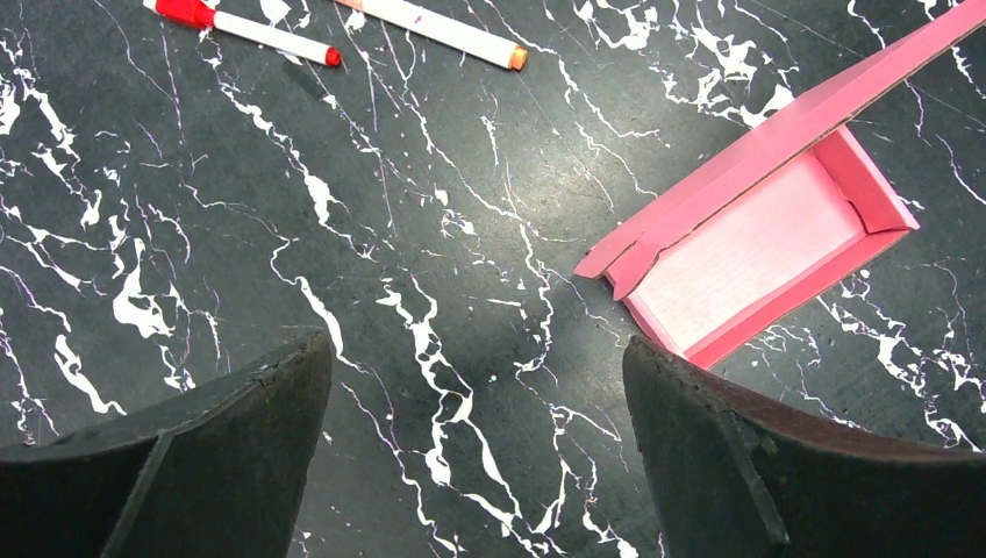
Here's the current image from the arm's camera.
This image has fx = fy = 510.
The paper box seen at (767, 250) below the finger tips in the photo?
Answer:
No
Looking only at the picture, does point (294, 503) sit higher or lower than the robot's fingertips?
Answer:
Lower
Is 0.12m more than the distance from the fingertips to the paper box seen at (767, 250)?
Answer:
No
